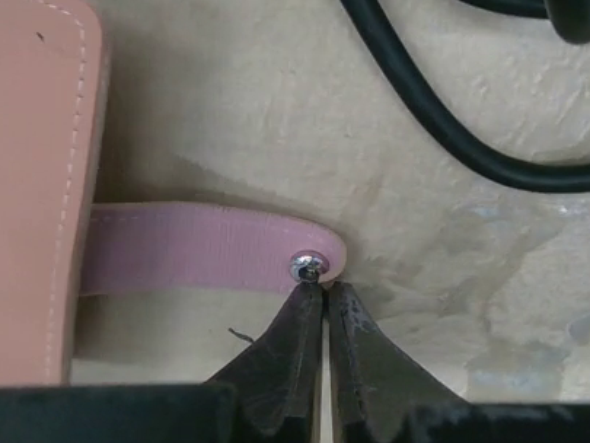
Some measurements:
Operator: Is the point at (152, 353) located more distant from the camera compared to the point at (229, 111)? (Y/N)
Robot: Y
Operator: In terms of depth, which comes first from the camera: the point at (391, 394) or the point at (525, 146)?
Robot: the point at (391, 394)
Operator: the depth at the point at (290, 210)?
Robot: around 146 millimetres
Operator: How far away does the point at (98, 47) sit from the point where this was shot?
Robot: around 99 millimetres
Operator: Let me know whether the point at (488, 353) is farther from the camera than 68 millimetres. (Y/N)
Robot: Y
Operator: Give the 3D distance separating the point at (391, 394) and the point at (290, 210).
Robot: around 70 millimetres
